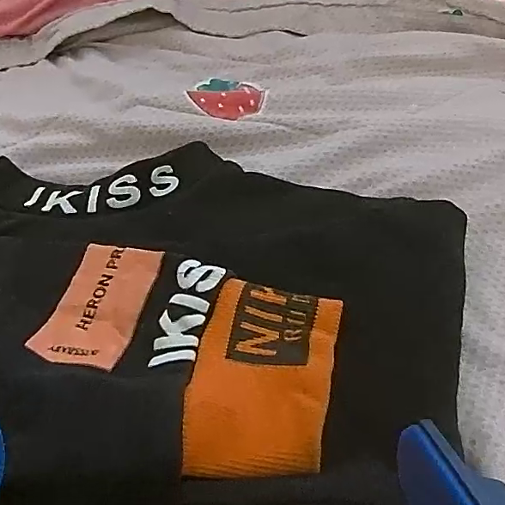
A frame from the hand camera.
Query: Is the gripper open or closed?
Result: The gripper is open, with its blue jaws wide apart at the two sides of the view.
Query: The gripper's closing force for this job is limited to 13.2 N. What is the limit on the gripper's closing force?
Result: The closing force is limited to 13.2 N.
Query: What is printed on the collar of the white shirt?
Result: The shirt is black, not white, and its collar reads "IKISS" or something close to it.
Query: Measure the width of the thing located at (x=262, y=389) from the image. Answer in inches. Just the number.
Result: 2.0
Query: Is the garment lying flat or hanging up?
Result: Lying flat
